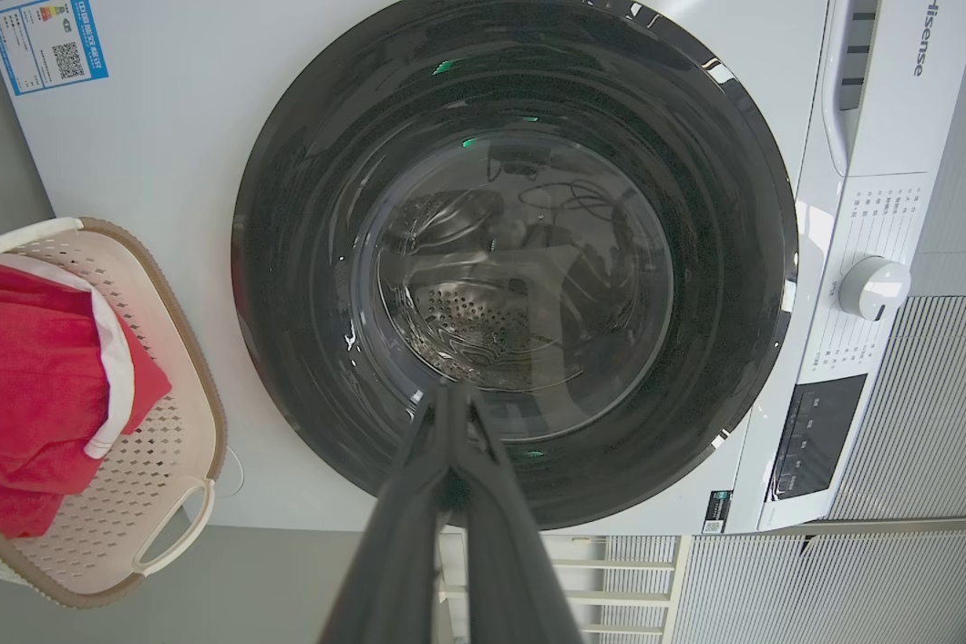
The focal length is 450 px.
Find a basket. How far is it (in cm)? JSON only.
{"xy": [81, 563], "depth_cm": 30.1}
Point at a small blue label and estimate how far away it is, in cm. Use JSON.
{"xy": [45, 30], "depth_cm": 30.8}
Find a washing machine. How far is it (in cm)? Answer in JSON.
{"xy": [562, 201], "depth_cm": 36.7}
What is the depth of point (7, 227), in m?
0.34
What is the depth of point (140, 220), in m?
0.36
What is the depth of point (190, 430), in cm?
39.9
